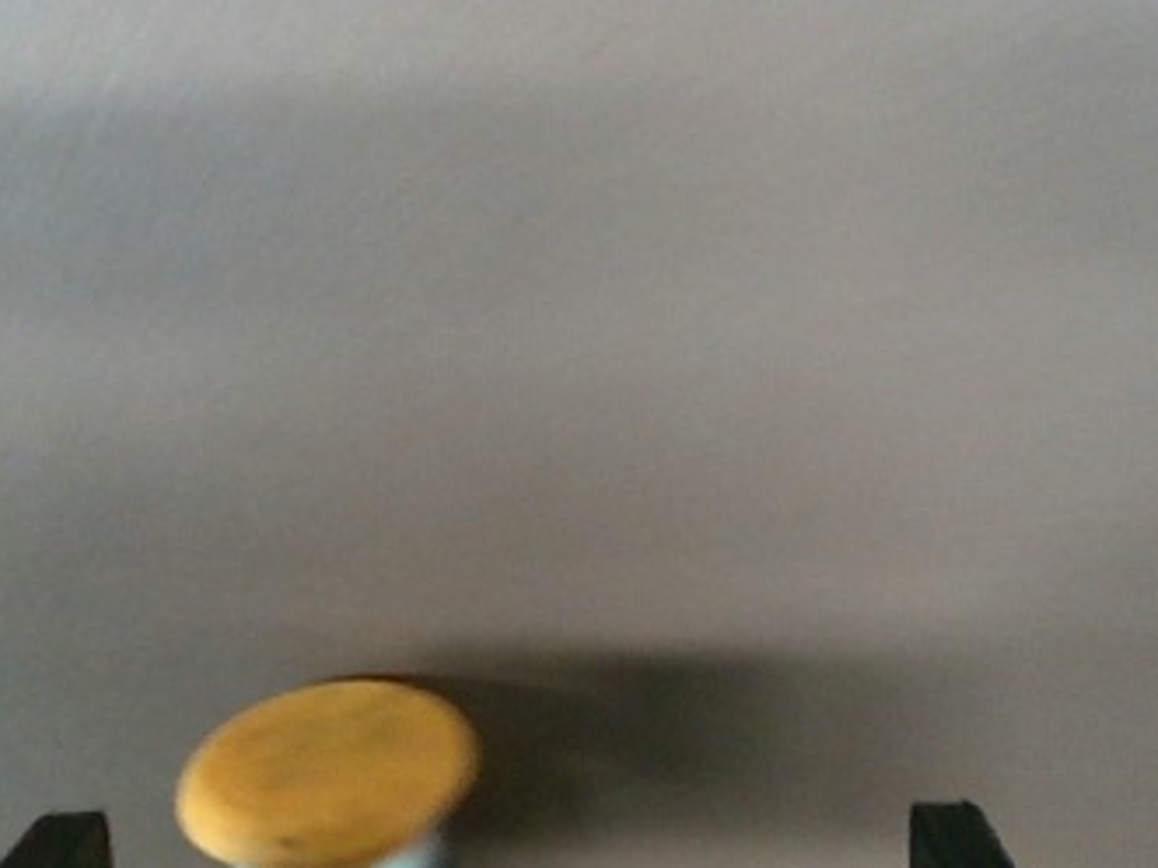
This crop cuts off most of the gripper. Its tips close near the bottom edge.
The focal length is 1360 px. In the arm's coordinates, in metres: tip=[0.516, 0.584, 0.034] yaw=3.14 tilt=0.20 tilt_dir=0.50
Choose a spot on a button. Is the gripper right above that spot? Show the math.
Button: at (337, 862)
Spot straight below the gripper: (569, 691)
Gap right in the picture: about -0.024 m
Gap up in the picture: about -0.010 m
Picture right, in the arm's axes = (cos(yaw), sin(yaw)) = (cos(3.14), sin(3.14)) = (-1.000, 0.002)
Picture up, in the arm's axes = (-sin(yaw), cos(yaw)) = (-0.002, -1.000)
Move = gap right * picture right + gap up * picture up = -0.024 * (-1.000, 0.002) + (-0.010) * (-0.002, -1.000) = (0.024, 0.010) m
New position = tip + move = (0.516, 0.584) + (0.024, 0.010) = (0.540, 0.594) m
Distance to move = sqrt(0.024^2 + 0.010^2) = 0.026 m
Lined up (within 0.02 m)? 0.026 >= 0.02, so no
